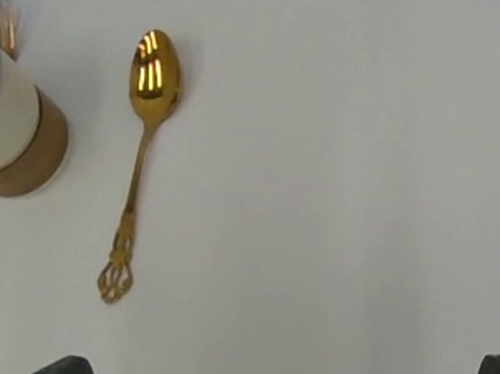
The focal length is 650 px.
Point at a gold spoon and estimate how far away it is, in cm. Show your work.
Pixel: (154, 67)
Edges: (123, 294), (163, 33)
Size in the image = sqrt((163 - 123)^2 + (294 - 33)^2) = 264 px
Physical size: about 15.6 cm
Distance = focal length * physical size / size in the image = 650 * 15.6 / 264 = 38.4 cm
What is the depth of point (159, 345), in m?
0.35
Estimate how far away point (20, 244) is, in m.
0.39
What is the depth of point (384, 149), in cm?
35.9
